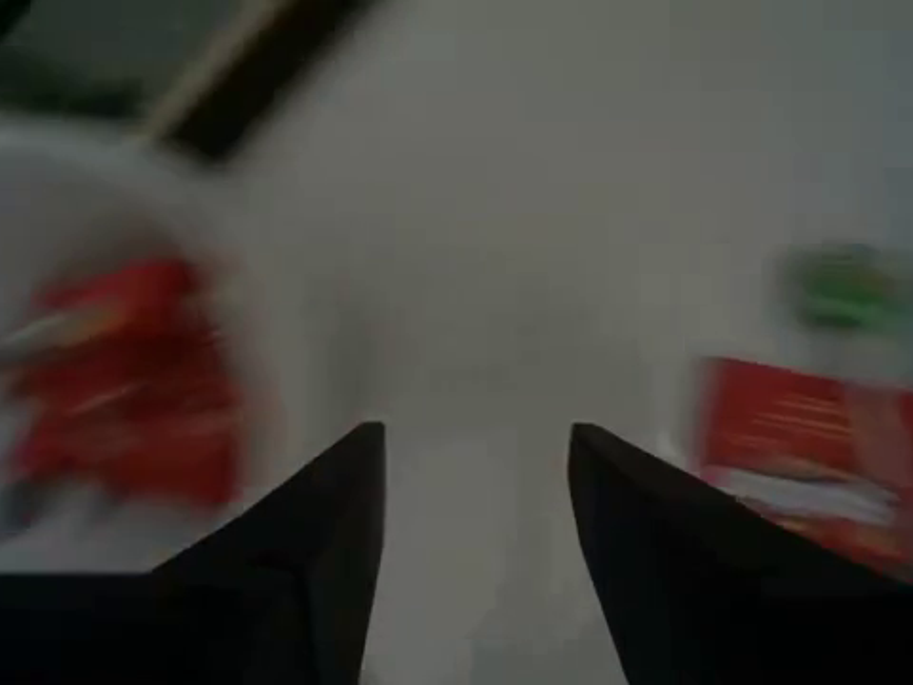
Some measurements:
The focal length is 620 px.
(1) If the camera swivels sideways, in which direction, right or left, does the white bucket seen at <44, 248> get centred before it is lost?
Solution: left
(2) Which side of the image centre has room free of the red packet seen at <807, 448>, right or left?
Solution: left
